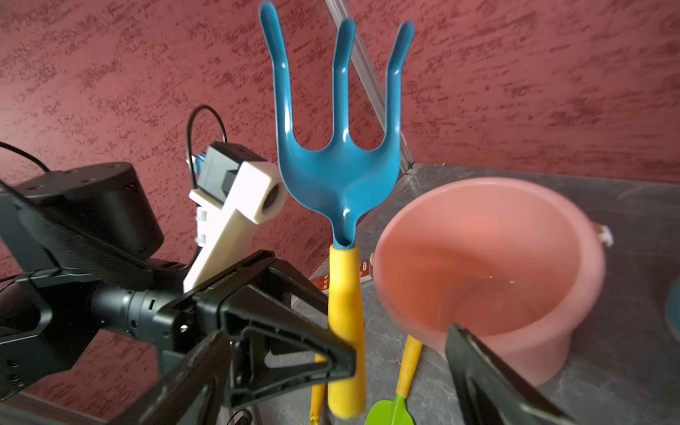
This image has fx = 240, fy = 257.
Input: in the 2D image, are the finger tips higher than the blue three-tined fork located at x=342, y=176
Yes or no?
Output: No.
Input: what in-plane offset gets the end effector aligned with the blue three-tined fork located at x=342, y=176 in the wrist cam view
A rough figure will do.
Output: Right 0 cm, then up 4 cm.
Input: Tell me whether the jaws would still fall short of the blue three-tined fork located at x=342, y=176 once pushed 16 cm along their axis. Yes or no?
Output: No.
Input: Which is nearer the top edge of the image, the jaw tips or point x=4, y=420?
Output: The jaw tips.
